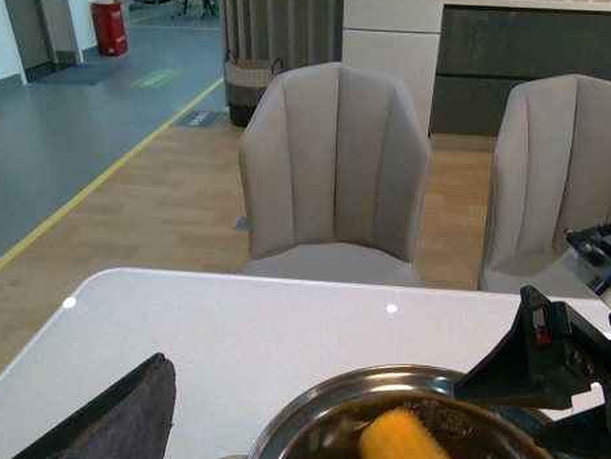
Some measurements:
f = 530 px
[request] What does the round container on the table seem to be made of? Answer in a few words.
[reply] Shiny metal, likely stainless steel.
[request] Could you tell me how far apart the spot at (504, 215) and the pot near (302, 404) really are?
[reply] 102.8 cm
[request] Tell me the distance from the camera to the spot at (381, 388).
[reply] 40.1 cm
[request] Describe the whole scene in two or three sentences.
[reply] A shiny metal pot with a yellow-orange item inside sits on a glossy white table, with a black gripper reaching in from the right. Two padded beige-grey chairs stand on the far side of the table. Behind them are wood-look flooring, a grey-blue floor area, cabinets and a red bin.
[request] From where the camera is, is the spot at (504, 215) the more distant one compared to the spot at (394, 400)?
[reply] Yes
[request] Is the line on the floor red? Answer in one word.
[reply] Yellow.
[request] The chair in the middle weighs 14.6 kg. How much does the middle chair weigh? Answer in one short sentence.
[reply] The middle chair weighs 14.6 kg.
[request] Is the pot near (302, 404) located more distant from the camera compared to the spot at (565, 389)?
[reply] Yes
